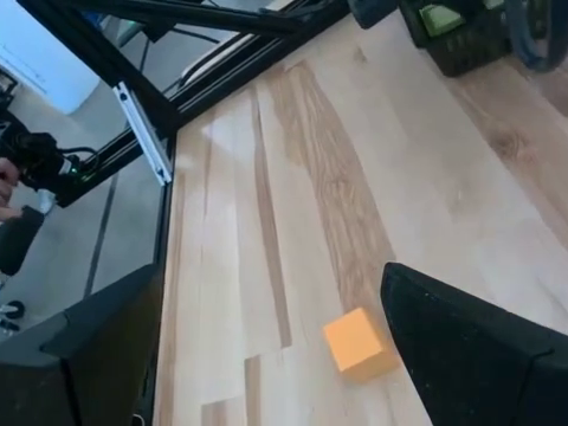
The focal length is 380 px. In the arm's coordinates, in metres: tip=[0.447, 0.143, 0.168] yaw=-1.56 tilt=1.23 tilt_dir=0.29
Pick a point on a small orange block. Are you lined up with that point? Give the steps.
Small orange block: pixel (363, 353)
Where the gripper would land if lowered straight down: (452, 422)
Offset right in the image ~ -0.027 m
Offset up in the image ~ 0.034 m
Image right, in the arm's axes = (cos(yaw), sin(yaw)) = (cos(-1.56), sin(-1.56)) = (0.011, -1.000)
Image up, in the arm's axes = (-sin(yaw), cos(yaw)) = (1.000, 0.011)
Move = offset right * image right + offset up * image up = -0.027 * (0.011, -1.000) + 0.034 * (1.000, 0.011) = (0.034, 0.027) m
New position = tip + move = (0.447, 0.143) + (0.034, 0.027) = (0.481, 0.170) m
Length of the move = sqrt(0.034**2 + 0.027**2) = 0.043 m
Lined up (within 0.02 m)? 0.043 >= 0.02, so no
